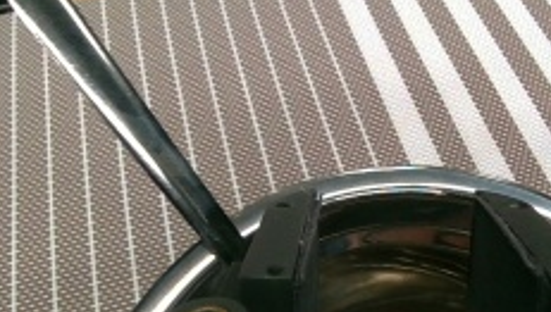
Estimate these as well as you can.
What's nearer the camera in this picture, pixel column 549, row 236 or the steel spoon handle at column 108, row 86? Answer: pixel column 549, row 236
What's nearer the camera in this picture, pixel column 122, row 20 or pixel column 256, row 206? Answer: pixel column 256, row 206
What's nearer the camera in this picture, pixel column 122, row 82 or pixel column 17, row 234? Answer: pixel column 122, row 82
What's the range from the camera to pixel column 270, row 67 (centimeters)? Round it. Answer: 22 cm
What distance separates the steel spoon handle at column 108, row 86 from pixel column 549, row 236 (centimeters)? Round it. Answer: 9 cm
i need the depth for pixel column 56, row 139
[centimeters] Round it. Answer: 21 cm
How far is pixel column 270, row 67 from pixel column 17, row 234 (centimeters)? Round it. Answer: 11 cm
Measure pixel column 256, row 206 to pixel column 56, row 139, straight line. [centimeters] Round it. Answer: 14 cm
